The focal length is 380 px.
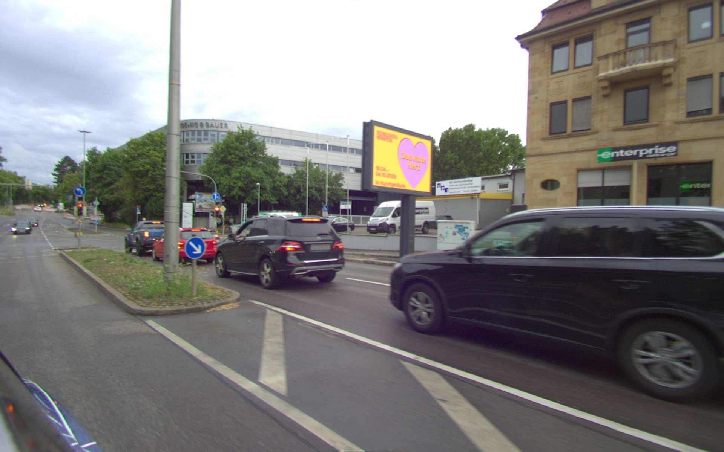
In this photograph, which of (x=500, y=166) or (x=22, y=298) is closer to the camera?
(x=22, y=298)

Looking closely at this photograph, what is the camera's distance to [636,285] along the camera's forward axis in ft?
10.5

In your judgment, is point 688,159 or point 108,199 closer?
point 688,159

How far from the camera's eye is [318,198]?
198ft

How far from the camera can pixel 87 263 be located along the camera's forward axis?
542 inches

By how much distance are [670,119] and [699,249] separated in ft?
61.2

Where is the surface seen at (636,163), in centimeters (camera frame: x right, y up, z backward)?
(1285, 273, -1727)

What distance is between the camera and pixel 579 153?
1943 centimetres

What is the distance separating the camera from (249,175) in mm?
53916

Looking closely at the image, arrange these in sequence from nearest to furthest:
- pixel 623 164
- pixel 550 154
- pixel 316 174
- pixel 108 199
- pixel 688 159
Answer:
pixel 688 159 → pixel 623 164 → pixel 550 154 → pixel 316 174 → pixel 108 199

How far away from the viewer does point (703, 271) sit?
2.95 meters

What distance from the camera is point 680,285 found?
301cm

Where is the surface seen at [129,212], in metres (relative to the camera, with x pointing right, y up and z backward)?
(-38.30, 2.06, -63.52)

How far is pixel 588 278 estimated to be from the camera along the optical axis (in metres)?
3.52

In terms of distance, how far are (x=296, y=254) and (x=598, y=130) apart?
17748 millimetres

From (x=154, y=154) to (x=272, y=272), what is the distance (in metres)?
56.6

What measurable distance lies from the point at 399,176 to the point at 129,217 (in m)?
64.0

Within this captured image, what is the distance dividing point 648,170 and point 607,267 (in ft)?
60.5

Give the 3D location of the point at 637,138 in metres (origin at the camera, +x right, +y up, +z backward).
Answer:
(13.26, 3.96, -17.77)

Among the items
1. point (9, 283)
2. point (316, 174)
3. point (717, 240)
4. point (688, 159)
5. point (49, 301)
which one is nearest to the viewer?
point (717, 240)

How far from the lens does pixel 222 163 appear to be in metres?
57.1

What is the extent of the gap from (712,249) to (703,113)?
18.6 metres

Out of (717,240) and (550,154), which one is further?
(550,154)
